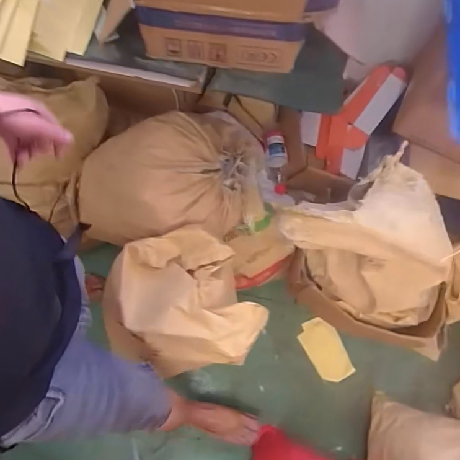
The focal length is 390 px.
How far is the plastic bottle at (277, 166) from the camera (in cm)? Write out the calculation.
Edges: (276, 130), (276, 193)
Actual size: about 18.9 cm
Size in the image = 193 - 130 = 63 px
Distance from the camera = focal length * actual size / size in the image = 390 * 18.9 / 63 = 117.0 cm
